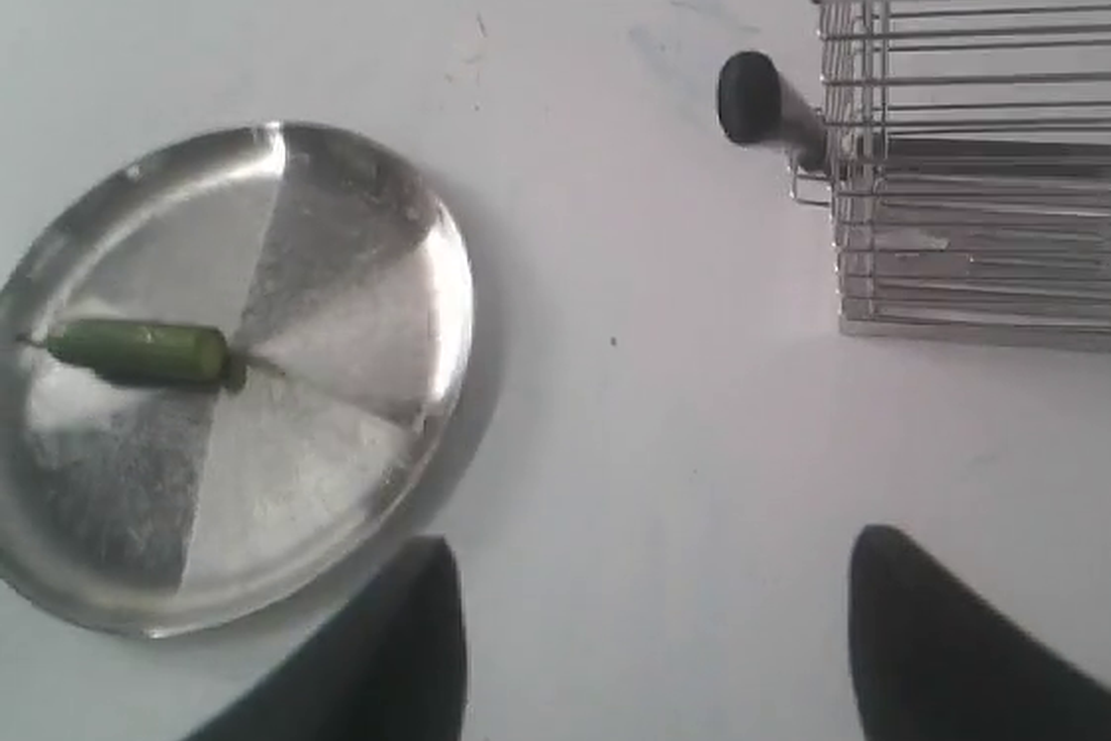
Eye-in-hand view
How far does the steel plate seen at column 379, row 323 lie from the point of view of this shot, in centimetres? Around 47.4 centimetres.
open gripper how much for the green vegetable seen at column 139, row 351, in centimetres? Around 3.1 centimetres.
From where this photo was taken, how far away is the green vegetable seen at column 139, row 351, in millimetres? Around 473 millimetres.
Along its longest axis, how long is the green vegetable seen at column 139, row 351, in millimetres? Around 101 millimetres.
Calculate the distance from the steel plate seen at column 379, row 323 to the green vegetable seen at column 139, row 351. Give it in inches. Around 4.5 inches.
